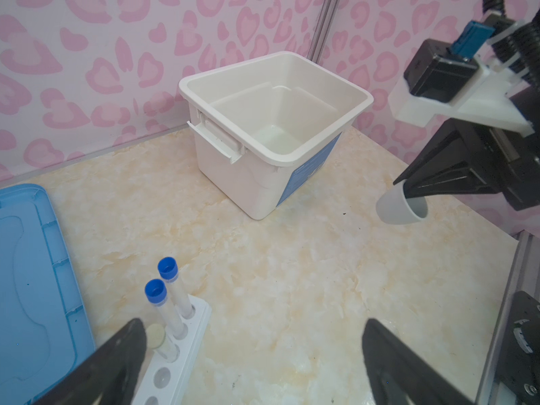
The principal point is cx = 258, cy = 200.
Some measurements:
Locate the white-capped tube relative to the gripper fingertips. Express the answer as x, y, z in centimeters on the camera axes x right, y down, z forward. -6.9, 4.0, 7.4
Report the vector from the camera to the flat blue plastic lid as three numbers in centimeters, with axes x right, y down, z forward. -33.2, 10.1, 30.8
